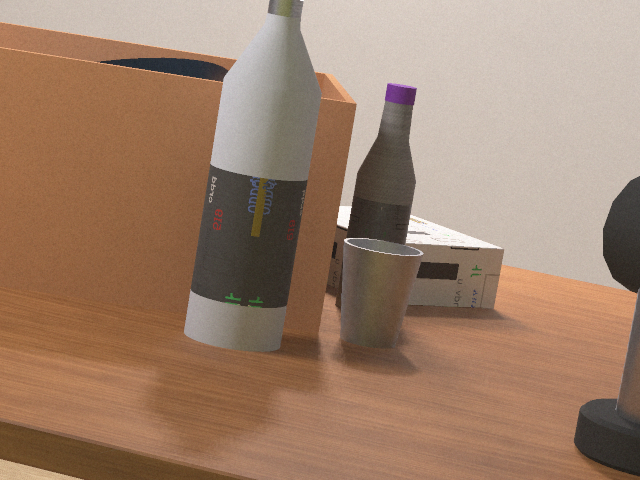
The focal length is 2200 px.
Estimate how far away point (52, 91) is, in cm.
202.4
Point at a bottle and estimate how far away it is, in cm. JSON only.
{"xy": [256, 189], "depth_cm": 192.0}
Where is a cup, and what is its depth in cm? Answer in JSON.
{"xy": [376, 290], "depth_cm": 203.6}
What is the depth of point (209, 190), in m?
1.947
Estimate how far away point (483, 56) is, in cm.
554.1
